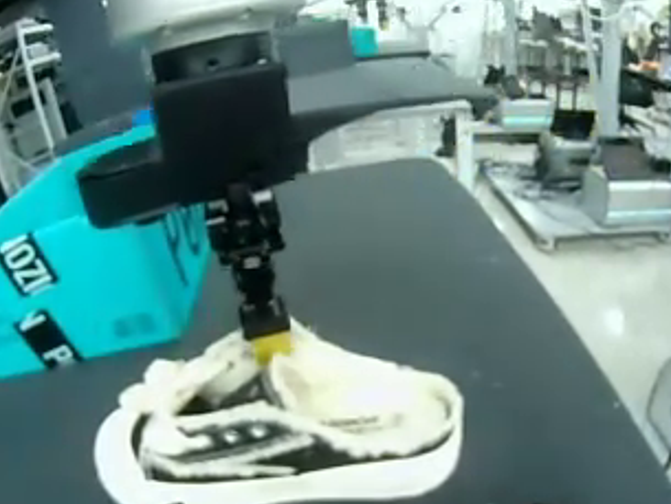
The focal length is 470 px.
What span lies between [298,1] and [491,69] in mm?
4009

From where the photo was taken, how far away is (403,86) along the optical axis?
1.512 m

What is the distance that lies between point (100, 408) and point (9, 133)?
431.2cm

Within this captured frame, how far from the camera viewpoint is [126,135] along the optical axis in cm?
72.5

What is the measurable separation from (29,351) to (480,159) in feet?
8.727

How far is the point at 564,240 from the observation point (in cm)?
181.9

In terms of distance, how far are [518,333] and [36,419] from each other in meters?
0.482

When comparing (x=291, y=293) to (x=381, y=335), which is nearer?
(x=381, y=335)

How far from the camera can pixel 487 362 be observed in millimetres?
362

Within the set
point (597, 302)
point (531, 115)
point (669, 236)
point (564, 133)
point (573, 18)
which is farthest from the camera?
point (573, 18)

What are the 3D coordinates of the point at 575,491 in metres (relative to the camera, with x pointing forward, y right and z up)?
(0.243, 0.157, -0.149)

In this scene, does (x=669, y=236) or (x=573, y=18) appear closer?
(x=669, y=236)

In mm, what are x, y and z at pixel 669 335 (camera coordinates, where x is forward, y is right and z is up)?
(1311, 1170, -231)

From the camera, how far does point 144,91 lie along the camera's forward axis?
1638mm

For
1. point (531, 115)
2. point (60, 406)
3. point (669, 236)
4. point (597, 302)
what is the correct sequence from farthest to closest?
point (531, 115)
point (669, 236)
point (597, 302)
point (60, 406)

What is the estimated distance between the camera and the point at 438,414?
0.276 metres

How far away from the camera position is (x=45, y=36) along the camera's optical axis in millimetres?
3245

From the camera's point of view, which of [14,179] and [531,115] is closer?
[531,115]

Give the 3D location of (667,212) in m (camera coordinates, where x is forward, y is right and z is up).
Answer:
(1.764, 1.514, 0.273)

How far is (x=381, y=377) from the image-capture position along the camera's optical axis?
29.7 cm

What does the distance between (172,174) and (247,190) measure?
0.036 meters

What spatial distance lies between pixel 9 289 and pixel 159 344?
178mm

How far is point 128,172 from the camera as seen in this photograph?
20.3cm
